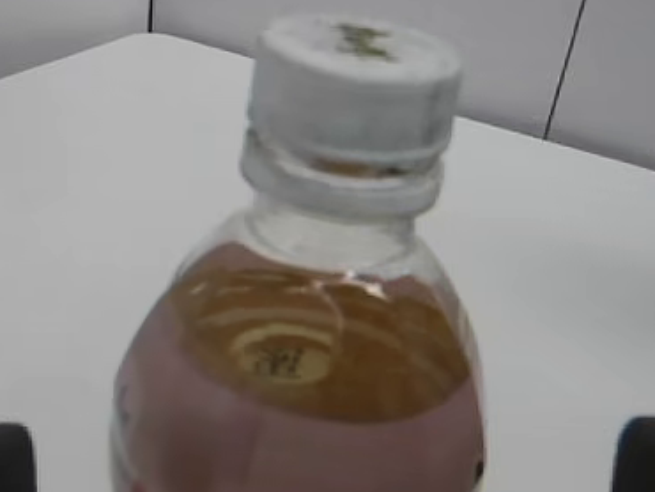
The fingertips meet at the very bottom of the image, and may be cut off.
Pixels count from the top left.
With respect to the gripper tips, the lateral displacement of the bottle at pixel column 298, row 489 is four millimetres to the left.
